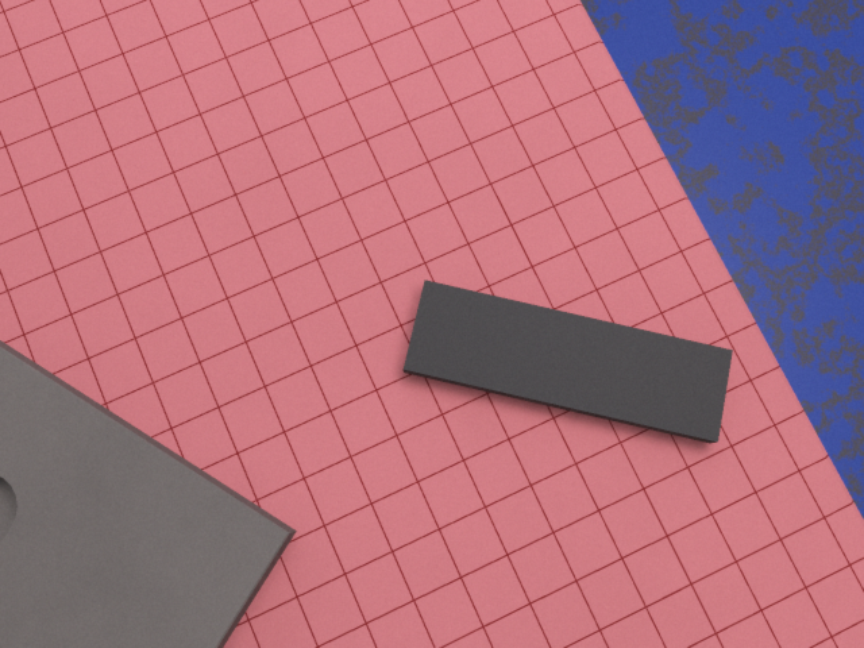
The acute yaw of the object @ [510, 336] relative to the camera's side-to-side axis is 13 degrees.
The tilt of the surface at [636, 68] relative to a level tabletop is 0 degrees.
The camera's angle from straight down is 12 degrees.
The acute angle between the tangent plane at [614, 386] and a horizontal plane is 0 degrees.
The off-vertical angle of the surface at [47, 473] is 90 degrees.
